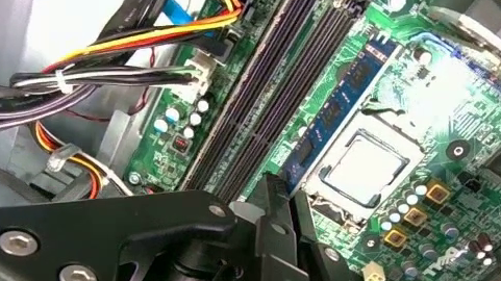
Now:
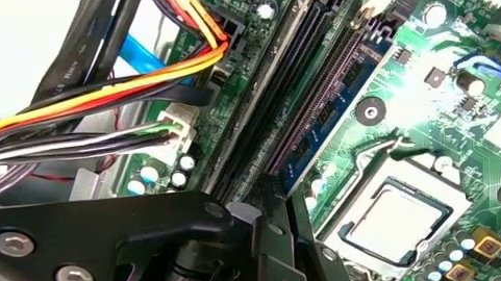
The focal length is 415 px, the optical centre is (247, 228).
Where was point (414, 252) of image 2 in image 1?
[379, 196]
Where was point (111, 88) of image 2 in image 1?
[156, 33]
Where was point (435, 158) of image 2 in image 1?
[397, 116]
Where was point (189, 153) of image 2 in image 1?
[205, 97]
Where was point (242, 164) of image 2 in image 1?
[245, 110]
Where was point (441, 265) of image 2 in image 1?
[400, 208]
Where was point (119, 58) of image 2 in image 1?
[162, 13]
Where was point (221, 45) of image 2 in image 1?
[236, 10]
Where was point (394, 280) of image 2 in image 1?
[363, 220]
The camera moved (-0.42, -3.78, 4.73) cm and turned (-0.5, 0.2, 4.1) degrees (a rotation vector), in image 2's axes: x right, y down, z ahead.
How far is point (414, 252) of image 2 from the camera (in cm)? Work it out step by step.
Same point in image 1: (379, 196)
Lens distortion: small
Without the rotation = (379, 196) rotated by (0.5, -0.2, -4.1) degrees = (375, 183)
Disparity in y = 183 - 252 = -69 px
Pixels from centre = 183 - 228 = -45 px
Depth = (focal length * move down - pixels from centre * move ahead) / disparity = (415 * (-3.78) - (-45) * 4.73) / (-69) = (-1568.7 - (-212.85)) / (-69) = -1355.85 / (-69) = 19.6 cm
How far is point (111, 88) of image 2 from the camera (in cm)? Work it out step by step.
Same point in image 1: (156, 33)
Lens distortion: small
Without the rotation = (156, 33) rotated by (0.5, -0.2, -4.1) degrees = (140, 36)
Disparity in y = 36 - 88 = -52 px
Pixels from centre = 36 - 228 = -192 px
Depth = (focal length * move down - pixels from centre * move ahead) / disparity = (415 * (-3.78) - (-192) * 4.73) / (-52) = (-1568.7 - (-908.16)) / (-52) = -660.54 / (-52) = 12.7 cm
